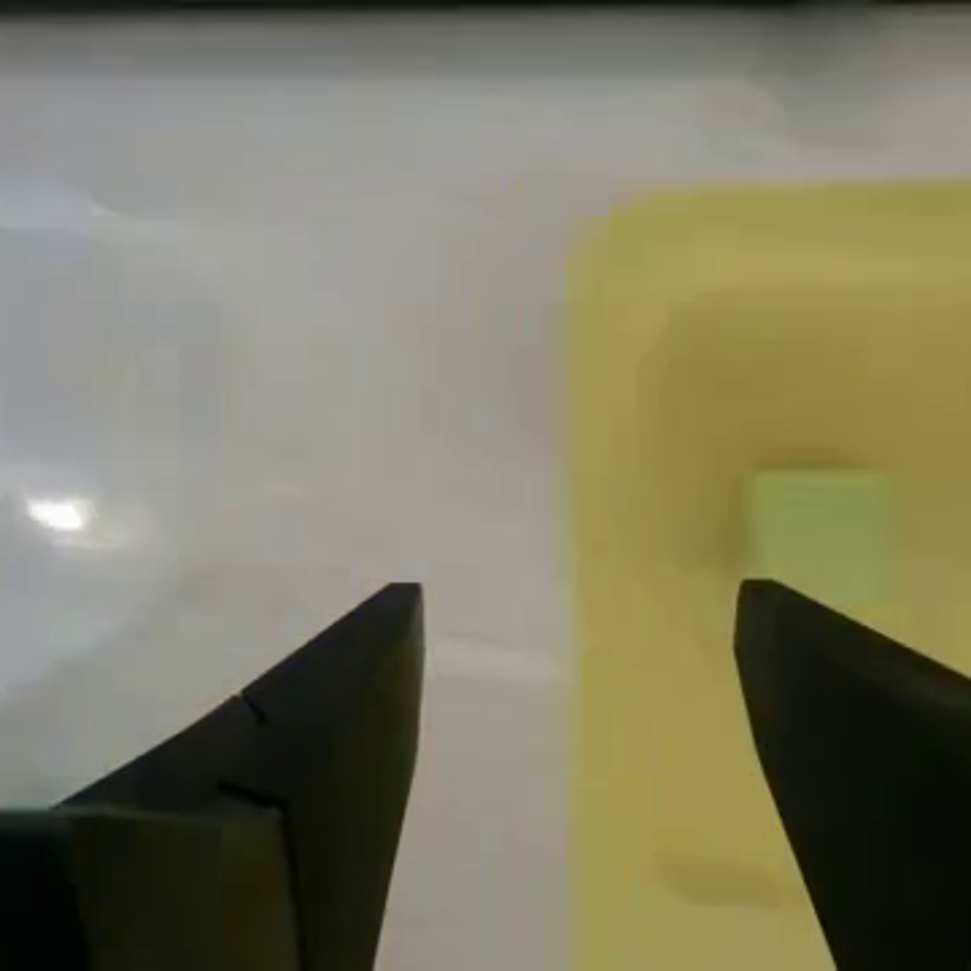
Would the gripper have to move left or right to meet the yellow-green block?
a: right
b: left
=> a: right
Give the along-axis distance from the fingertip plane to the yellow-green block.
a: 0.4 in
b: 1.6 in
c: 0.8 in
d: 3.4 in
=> d: 3.4 in
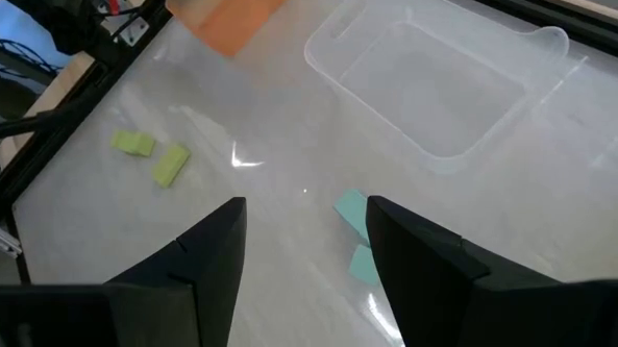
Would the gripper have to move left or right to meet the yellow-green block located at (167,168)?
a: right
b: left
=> b: left
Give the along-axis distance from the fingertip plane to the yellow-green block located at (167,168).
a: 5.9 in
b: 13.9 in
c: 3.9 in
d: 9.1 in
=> b: 13.9 in
